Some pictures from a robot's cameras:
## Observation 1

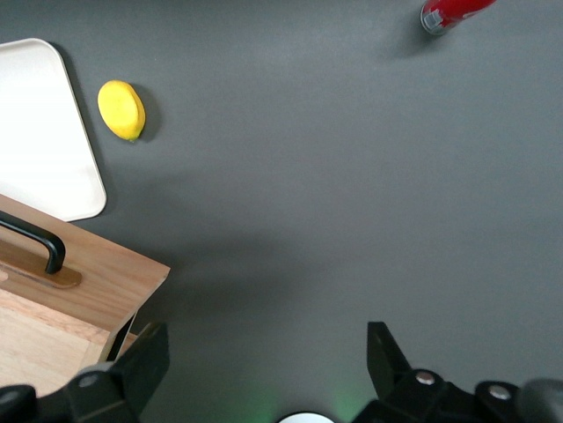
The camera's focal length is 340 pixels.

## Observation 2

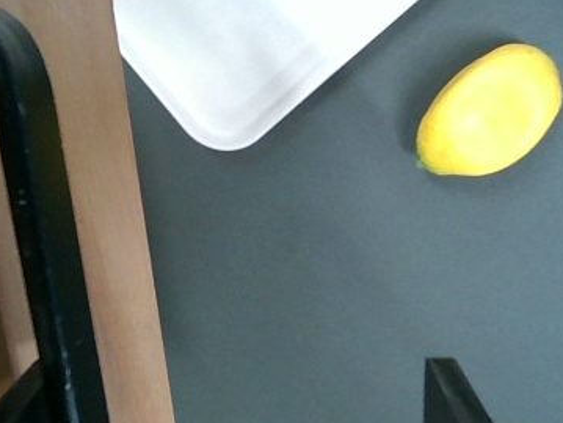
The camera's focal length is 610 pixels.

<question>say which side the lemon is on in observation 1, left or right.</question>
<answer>left</answer>
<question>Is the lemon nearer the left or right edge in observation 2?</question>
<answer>right</answer>
